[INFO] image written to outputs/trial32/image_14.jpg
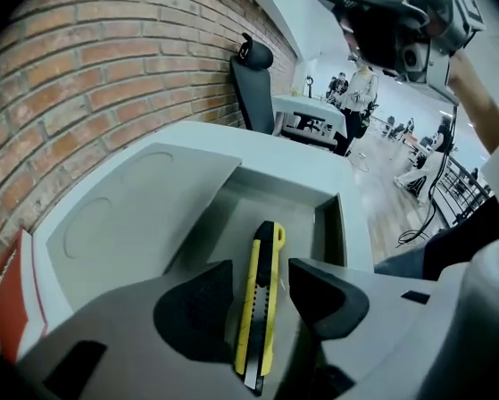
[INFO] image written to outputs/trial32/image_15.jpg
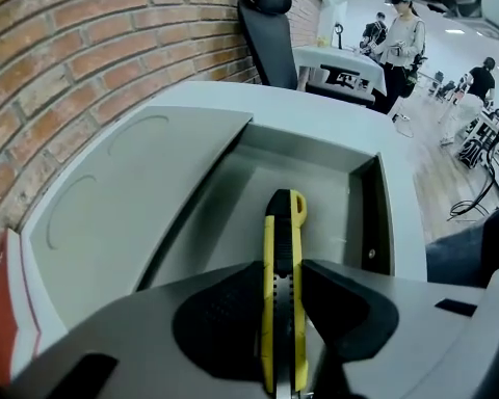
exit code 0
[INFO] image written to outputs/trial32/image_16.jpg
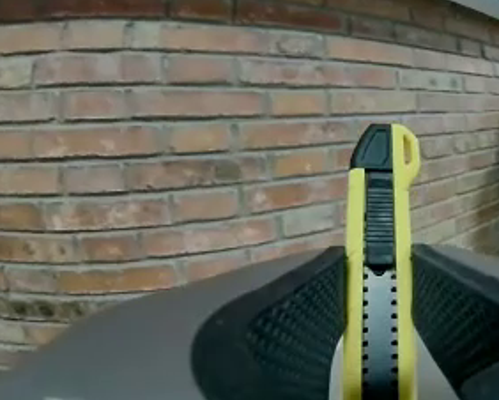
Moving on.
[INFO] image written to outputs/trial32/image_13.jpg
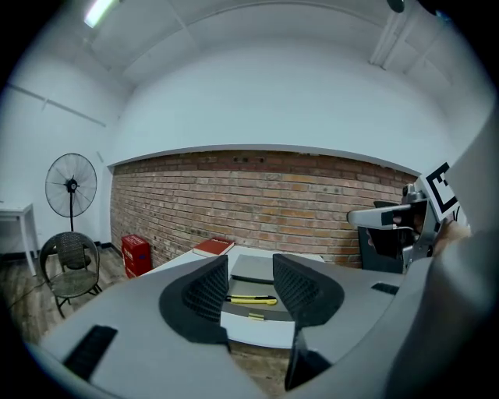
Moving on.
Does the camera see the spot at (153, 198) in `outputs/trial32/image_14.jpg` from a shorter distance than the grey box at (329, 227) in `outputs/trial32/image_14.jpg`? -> Yes
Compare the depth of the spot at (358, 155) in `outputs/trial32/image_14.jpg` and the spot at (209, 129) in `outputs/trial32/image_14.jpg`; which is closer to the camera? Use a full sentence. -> Of the spot at (358, 155) in `outputs/trial32/image_14.jpg` and the spot at (209, 129) in `outputs/trial32/image_14.jpg`, the shallower in depth is the spot at (209, 129) in `outputs/trial32/image_14.jpg`.
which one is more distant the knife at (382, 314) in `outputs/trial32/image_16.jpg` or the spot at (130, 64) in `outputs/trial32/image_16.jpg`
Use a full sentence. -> Comparing the knife at (382, 314) in `outputs/trial32/image_16.jpg` with the spot at (130, 64) in `outputs/trial32/image_16.jpg`, the object at greater depth is the spot at (130, 64) in `outputs/trial32/image_16.jpg`.
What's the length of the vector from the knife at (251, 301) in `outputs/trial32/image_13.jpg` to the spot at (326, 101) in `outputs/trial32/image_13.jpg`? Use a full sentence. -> The vector from the knife at (251, 301) in `outputs/trial32/image_13.jpg` to the spot at (326, 101) in `outputs/trial32/image_13.jpg` has a length of 1118 mm.
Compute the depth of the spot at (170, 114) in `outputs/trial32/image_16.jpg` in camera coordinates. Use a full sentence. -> The spot at (170, 114) in `outputs/trial32/image_16.jpg` appears at a camera distance of 453 mm.
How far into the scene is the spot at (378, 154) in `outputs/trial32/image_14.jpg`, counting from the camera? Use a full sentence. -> From the lens, the spot at (378, 154) in `outputs/trial32/image_14.jpg` is about 2353 mm away.
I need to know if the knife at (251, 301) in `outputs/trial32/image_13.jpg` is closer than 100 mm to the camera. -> No
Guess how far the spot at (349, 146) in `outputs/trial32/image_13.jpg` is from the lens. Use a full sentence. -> From where the picture was taken, the spot at (349, 146) in `outputs/trial32/image_13.jpg` is about 537 mm away.
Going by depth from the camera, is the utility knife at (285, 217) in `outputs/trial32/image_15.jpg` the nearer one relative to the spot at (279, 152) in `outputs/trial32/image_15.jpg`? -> Yes
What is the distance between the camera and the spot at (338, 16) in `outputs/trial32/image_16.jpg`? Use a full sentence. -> Looking through the camera, the spot at (338, 16) in `outputs/trial32/image_16.jpg` is about 435 mm away.
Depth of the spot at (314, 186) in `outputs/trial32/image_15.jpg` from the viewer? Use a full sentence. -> The image puts the spot at (314, 186) in `outputs/trial32/image_15.jpg` at a depth of 152 mm.
